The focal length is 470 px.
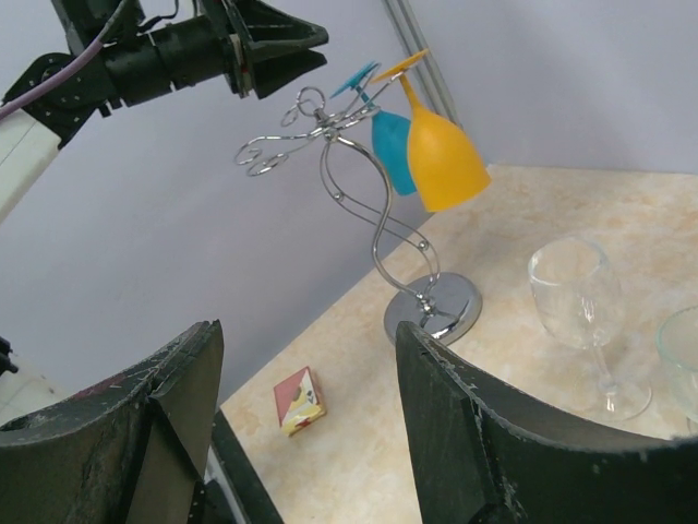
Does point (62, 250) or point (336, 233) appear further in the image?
point (336, 233)

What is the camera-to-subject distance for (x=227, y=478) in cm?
65.2

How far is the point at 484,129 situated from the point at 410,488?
67.8 cm

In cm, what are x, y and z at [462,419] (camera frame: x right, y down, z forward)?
(2.0, 2.7, 8.3)

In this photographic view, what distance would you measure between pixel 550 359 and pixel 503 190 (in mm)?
409

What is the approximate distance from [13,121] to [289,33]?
25.5 cm

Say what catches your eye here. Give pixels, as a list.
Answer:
- rack [377, 217]

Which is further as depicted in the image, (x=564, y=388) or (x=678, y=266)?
(x=678, y=266)

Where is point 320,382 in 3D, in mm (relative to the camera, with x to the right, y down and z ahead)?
(-45, 182, 712)

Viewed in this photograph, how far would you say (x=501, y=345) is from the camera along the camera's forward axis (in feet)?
1.971

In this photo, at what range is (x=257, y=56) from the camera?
0.429 metres

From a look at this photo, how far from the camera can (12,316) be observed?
65.9 centimetres

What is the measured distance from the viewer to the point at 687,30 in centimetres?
56.8

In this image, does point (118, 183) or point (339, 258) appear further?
point (339, 258)

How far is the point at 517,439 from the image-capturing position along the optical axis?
64 mm

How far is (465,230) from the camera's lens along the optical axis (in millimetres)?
839

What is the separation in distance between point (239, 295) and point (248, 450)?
27.0 centimetres

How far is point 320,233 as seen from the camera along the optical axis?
0.888 metres
